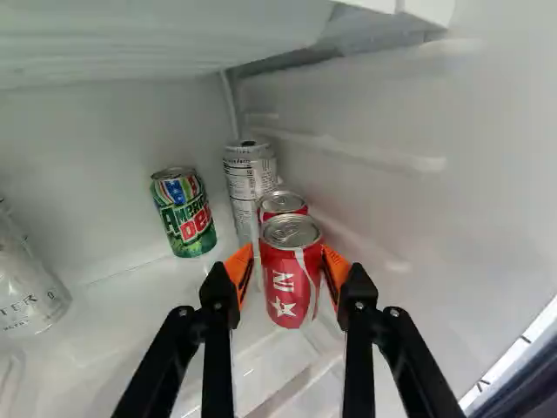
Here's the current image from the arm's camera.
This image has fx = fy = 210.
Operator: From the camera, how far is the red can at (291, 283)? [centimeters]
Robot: 17.0 cm
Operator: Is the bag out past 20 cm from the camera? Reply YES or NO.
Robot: I can't tell, because I don't see any bag.
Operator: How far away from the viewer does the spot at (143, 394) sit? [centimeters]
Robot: 8.0 cm
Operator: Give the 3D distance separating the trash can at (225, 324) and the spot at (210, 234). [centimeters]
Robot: The camera can't see the trash can from here.
